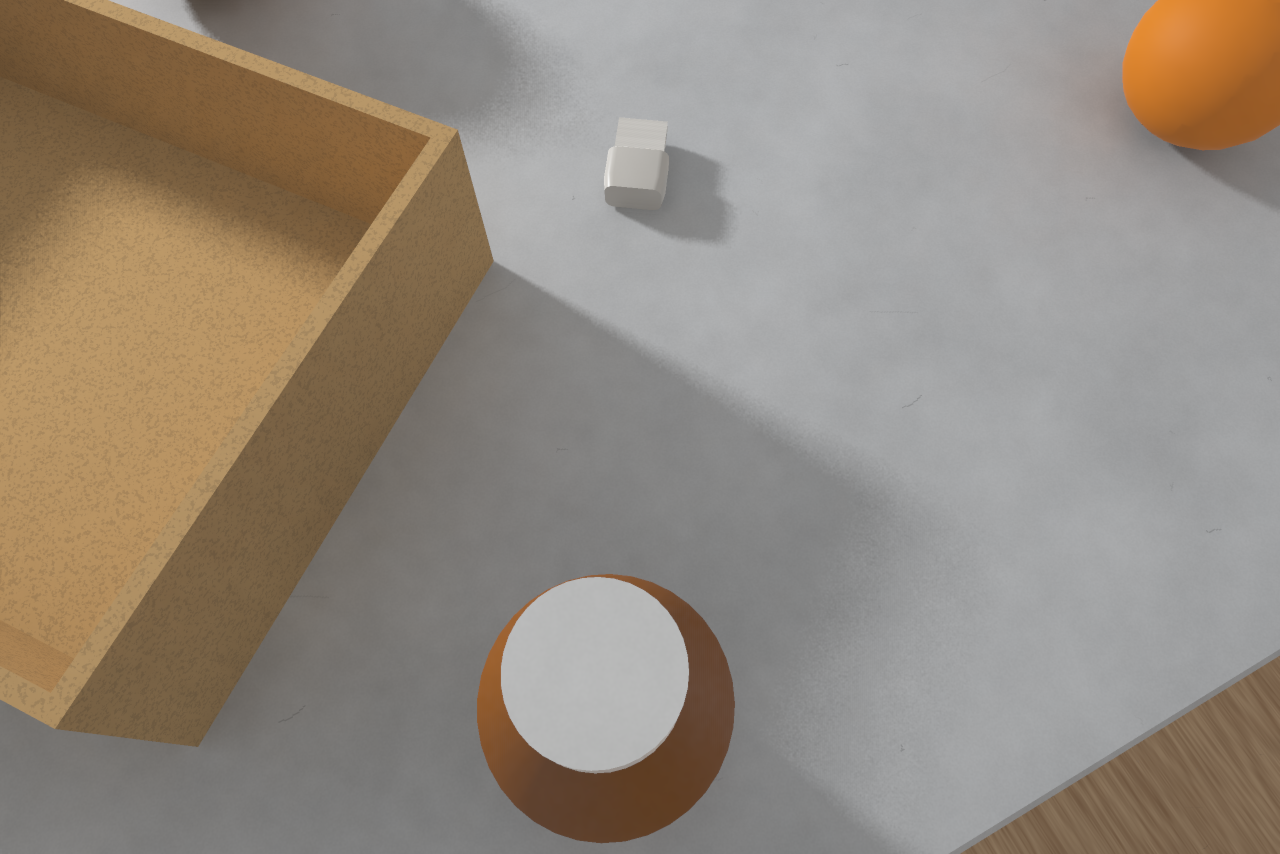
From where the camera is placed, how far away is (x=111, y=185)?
36.5cm

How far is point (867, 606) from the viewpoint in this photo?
300mm

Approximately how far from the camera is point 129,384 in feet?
1.082

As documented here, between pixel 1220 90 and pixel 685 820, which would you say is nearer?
pixel 685 820

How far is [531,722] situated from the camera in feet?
0.455

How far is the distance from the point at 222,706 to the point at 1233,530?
347 millimetres

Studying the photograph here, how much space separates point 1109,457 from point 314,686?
0.941ft

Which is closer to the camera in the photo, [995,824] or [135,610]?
[135,610]

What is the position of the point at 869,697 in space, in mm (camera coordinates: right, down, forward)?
(74, 88, 289)

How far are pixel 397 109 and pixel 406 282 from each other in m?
0.056

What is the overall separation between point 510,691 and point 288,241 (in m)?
0.271

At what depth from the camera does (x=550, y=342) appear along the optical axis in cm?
34.0

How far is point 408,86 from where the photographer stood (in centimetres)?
38.9

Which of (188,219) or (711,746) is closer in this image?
(711,746)

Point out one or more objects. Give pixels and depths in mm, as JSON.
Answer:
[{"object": "bottle", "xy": [605, 708], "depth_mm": 139}]

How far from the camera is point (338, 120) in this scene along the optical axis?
0.980ft

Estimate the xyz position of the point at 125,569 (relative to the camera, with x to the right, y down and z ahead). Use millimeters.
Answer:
(-175, 48, 303)

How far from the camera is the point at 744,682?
291 mm
